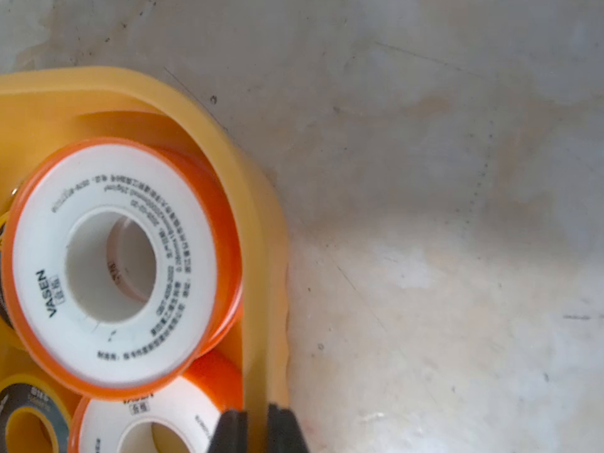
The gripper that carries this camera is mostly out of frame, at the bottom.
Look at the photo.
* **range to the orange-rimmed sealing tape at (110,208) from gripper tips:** 0.068 m.
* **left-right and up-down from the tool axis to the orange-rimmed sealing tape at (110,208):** 0.039 m to the left, 0.028 m up.
